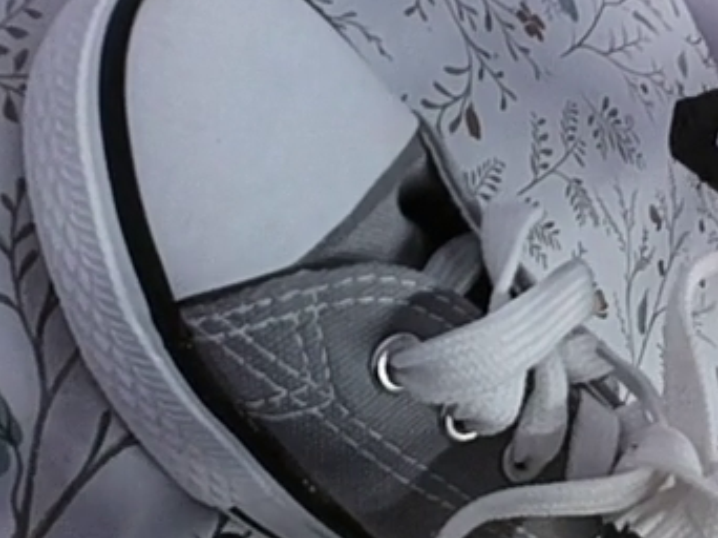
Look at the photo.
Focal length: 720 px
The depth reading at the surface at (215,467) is 4.3 inches.
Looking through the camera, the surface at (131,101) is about 3.8 inches away.
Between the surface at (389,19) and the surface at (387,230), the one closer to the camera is the surface at (387,230).
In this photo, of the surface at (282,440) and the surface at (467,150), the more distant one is the surface at (467,150).
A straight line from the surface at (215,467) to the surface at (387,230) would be 1.9 inches long.
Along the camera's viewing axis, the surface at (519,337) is 4.2 inches out.
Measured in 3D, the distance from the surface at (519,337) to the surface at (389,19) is 5.2 inches.
